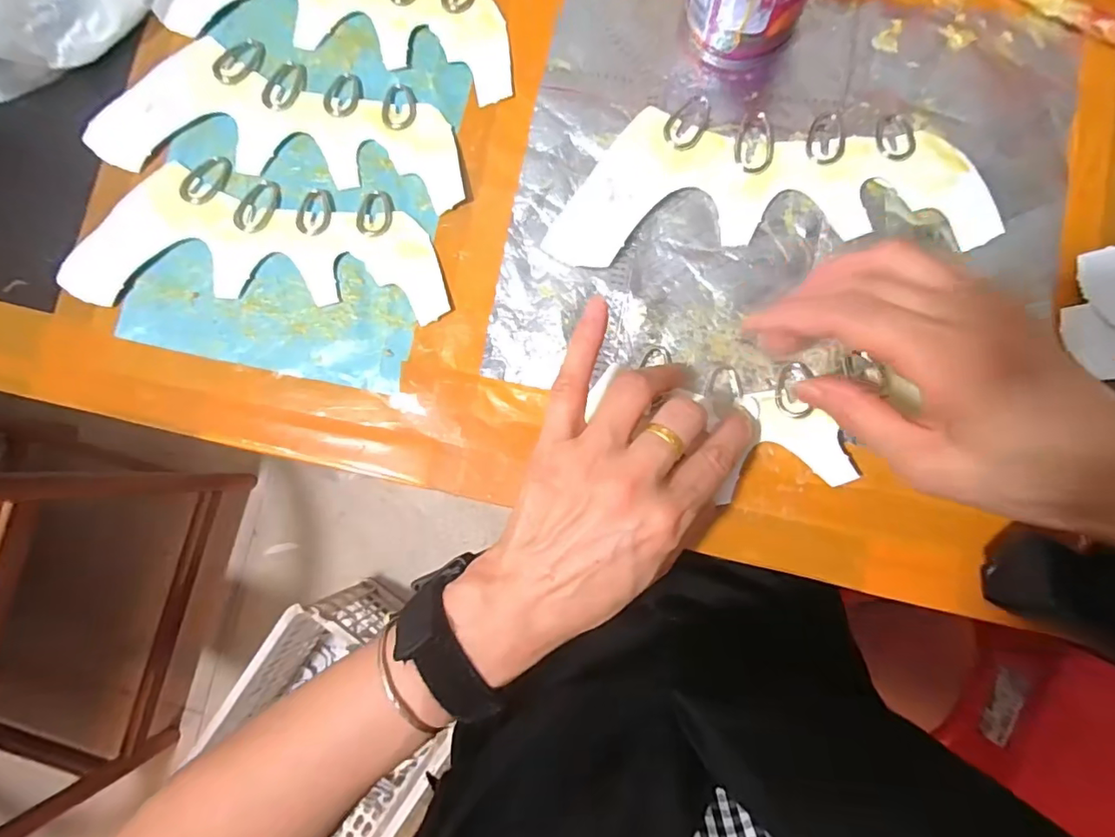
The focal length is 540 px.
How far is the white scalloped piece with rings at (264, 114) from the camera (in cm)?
31.6
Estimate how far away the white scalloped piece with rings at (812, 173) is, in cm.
28.8
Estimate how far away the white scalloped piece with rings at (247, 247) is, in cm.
30.9
